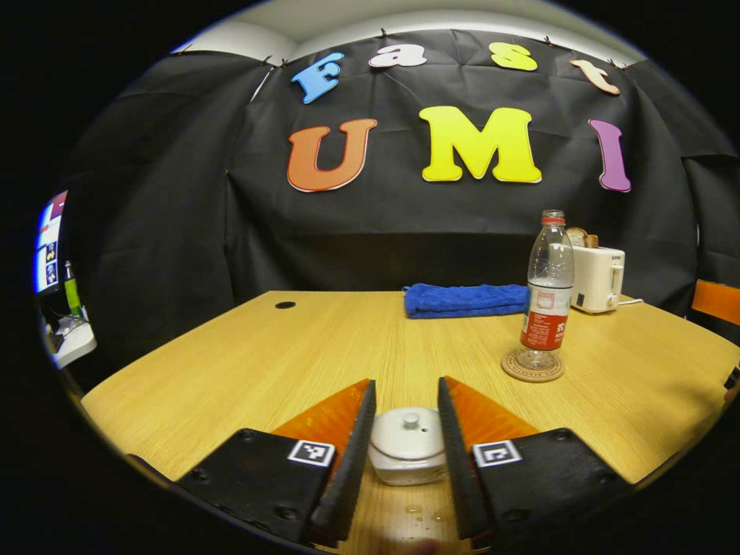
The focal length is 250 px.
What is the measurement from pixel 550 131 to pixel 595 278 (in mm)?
547

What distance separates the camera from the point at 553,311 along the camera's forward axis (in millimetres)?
211

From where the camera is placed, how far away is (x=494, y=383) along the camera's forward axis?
23.1 cm

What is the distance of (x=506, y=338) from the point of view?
1.123 ft

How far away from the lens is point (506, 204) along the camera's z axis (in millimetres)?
564

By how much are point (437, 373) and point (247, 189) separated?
34.23 inches

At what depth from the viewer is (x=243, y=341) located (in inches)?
15.03

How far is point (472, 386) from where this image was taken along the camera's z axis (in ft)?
0.771

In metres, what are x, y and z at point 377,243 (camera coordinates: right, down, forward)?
(0.019, -0.108, 0.680)

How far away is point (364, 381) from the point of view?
144mm

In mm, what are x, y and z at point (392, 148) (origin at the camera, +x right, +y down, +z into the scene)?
(51, -434, 637)

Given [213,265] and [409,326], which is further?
[213,265]

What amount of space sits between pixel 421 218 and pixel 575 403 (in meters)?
0.591

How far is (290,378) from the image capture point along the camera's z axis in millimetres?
275

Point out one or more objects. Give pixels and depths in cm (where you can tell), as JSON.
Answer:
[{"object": "folded blue towel", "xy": [465, 299], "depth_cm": 48.9}, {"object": "wooden table", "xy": [245, 362], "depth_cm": 30.8}, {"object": "round coaster", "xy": [530, 375], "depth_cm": 22.4}, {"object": "white teapot", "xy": [408, 447], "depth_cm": 9.3}, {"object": "water bottle", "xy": [547, 297]}]

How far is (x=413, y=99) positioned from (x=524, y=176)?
1.487 ft

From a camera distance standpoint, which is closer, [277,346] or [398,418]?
[398,418]

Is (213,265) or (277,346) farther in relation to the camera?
(213,265)
